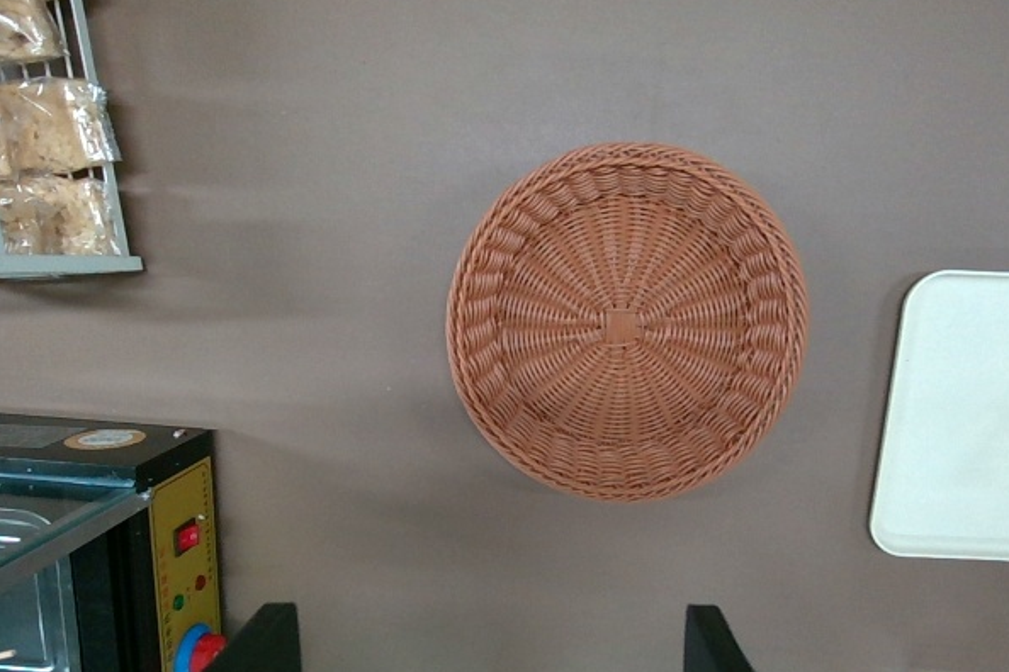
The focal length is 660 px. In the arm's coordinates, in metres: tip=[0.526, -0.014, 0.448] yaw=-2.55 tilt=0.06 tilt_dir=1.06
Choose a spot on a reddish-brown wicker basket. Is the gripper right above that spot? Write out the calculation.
Reddish-brown wicker basket: pixel (627, 306)
Going straight down, the gripper lands at: (558, 368)
Error right in the image ≈ 0.060 m
Error up in the image ≈ 0.056 m
Image right, in the arm's axes = (cos(yaw), sin(yaw)) = (cos(-2.55), sin(-2.55)) = (-0.830, -0.558)
Image up, in the arm's axes = (-sin(yaw), cos(yaw)) = (0.558, -0.830)
Move = error right · image right + error up · image up = 0.060 · (-0.830, -0.558) + 0.056 · (0.558, -0.830) = (-0.019, -0.080) m
New position = tip + move = (0.526, -0.014) + (-0.019, -0.080) = (0.507, -0.094) m
Length of the move = √((-0.019)² + (-0.080)²) = 0.082 m
Lined up (within 0.02 m)? 0.082 ≥ 0.02, so no
